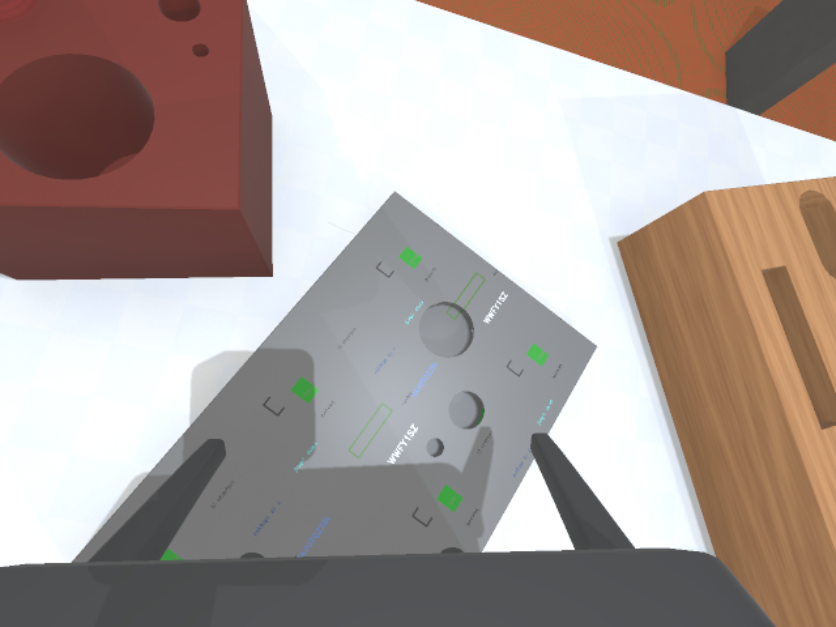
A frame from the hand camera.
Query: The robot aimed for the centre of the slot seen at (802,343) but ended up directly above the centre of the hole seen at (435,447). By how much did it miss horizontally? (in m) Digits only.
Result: 0.14
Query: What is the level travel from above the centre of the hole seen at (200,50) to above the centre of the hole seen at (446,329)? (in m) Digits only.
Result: 0.12
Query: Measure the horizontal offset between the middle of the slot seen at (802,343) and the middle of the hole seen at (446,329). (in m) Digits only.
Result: 0.13
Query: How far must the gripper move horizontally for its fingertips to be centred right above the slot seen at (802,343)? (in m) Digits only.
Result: 0.17
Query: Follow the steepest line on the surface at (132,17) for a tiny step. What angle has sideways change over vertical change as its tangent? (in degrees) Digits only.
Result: 90
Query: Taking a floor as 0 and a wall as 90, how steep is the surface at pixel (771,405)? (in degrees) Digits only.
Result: 90
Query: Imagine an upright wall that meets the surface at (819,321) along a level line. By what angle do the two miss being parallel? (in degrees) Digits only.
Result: 90
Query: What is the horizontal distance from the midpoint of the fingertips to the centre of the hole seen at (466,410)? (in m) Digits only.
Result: 0.04
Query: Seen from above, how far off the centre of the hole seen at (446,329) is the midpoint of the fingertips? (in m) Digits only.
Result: 0.05
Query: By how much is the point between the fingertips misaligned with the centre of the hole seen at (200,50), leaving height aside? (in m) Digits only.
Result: 0.13
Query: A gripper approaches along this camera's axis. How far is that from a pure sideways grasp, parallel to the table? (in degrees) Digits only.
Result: 73
